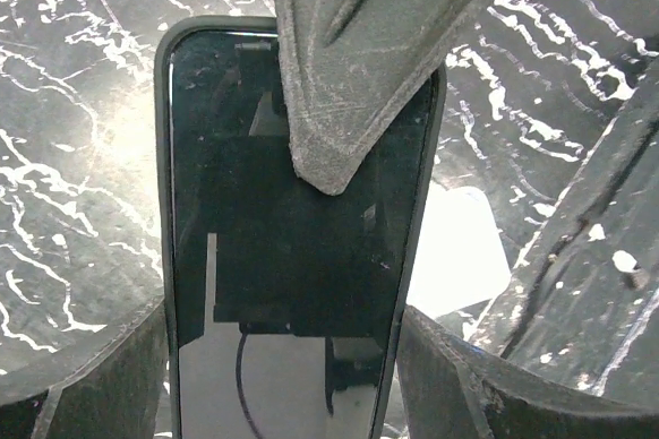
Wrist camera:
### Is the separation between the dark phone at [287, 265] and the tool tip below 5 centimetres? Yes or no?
Yes

